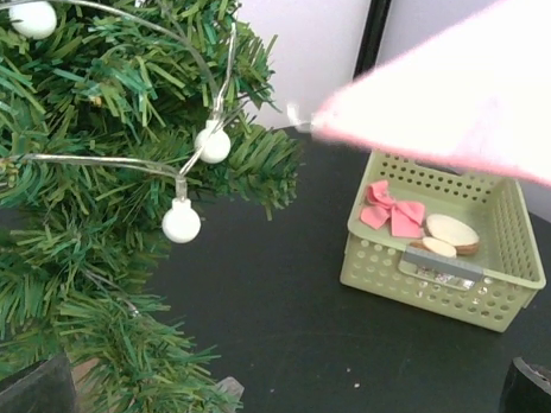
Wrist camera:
If you rotated this photo by 180 degrees, would the ornament located at (215, 141) be the lower of the two, compared with the bulb located at (181, 224)?
a: yes b: no
a: yes
Of the gripper's right or left sides in the wrist camera view, which one has the bulb located at (181, 224)?
a: left b: right
a: left
If we cropped this photo down to only its right half, would the bulb located at (181, 224) still be in it?
a: no b: yes
a: no
